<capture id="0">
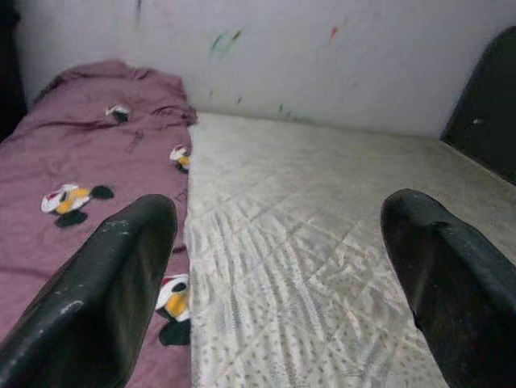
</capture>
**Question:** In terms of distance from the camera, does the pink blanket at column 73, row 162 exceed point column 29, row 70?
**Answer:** nope

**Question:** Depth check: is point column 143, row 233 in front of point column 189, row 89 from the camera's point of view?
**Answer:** yep

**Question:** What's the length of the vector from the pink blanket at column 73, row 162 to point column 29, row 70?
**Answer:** around 56.6 cm

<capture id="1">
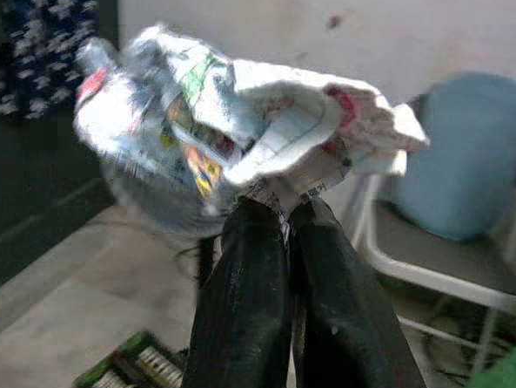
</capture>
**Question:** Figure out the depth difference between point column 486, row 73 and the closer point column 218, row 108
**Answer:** around 84.7 cm

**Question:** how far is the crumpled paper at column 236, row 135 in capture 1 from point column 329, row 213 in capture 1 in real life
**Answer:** around 2.8 cm

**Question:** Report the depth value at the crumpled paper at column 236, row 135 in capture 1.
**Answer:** around 7.7 cm

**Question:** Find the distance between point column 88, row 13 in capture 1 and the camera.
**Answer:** around 95.7 cm

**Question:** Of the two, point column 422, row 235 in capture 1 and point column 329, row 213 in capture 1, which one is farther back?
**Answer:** point column 422, row 235 in capture 1

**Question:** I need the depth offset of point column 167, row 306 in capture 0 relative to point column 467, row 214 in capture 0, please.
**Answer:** around -48.6 cm

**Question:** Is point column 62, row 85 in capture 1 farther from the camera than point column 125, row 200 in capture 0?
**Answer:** yep

